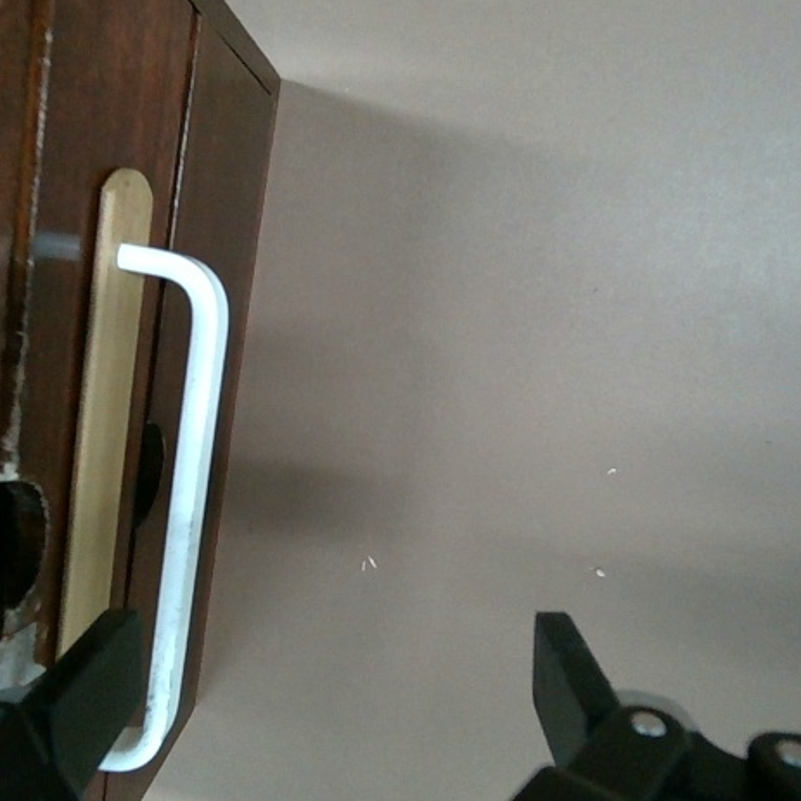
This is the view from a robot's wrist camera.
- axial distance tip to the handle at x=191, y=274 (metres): 0.03
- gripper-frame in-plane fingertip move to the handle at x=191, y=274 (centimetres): left: 4 and up: 9
